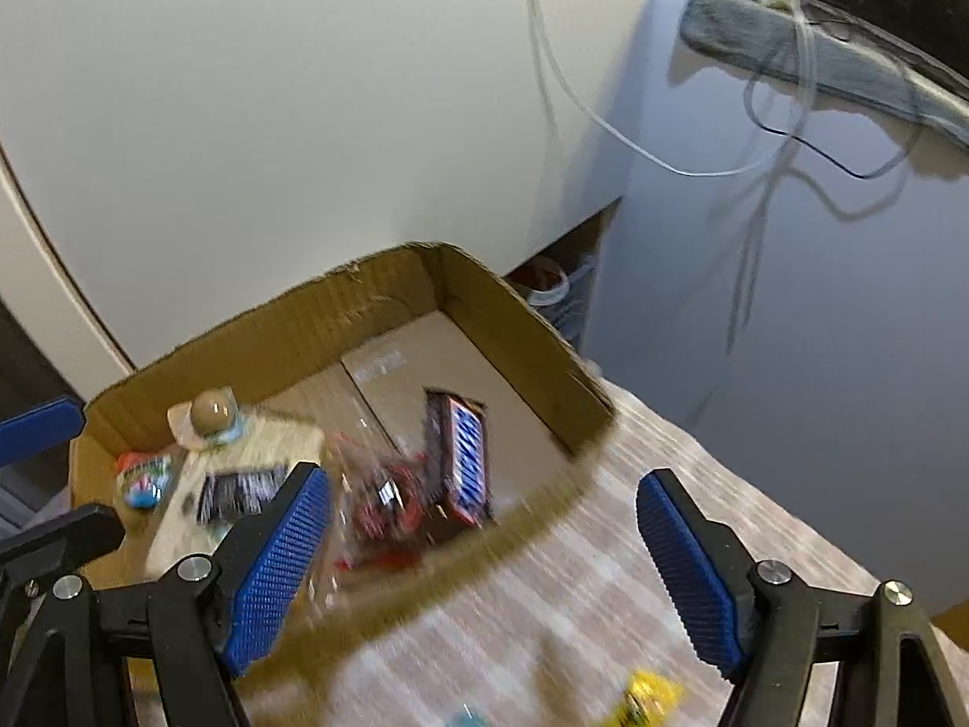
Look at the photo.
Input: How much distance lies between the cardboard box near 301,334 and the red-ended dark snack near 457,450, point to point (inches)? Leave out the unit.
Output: 4.9
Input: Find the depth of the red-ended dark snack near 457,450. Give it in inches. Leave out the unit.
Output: 8.8
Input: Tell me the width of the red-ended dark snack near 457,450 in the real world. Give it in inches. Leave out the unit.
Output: 1.2
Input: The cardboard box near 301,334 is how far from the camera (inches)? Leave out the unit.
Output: 10.9
